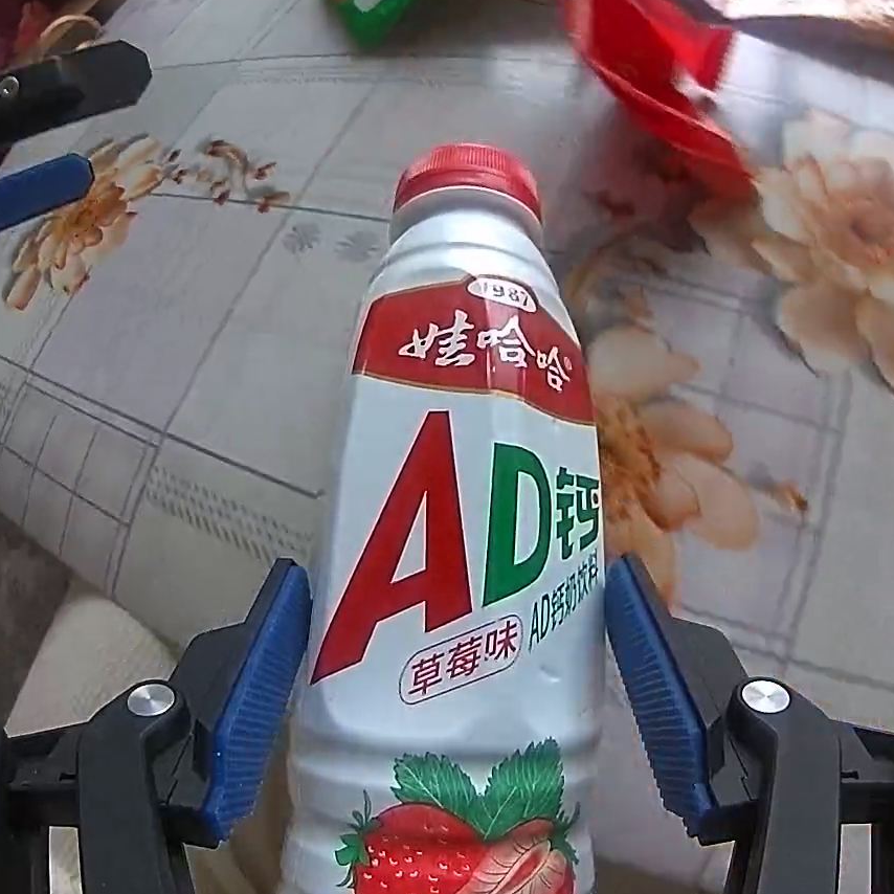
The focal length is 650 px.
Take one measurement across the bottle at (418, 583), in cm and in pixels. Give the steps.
Actual size ≈ 4.6 cm
Edge pixels: (315, 577), (601, 596)
Apparent size = √((601 − 315)² + (596 − 577)²) = 287 px
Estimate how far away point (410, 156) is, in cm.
20.9
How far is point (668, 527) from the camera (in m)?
0.145
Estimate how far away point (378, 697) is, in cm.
8.6
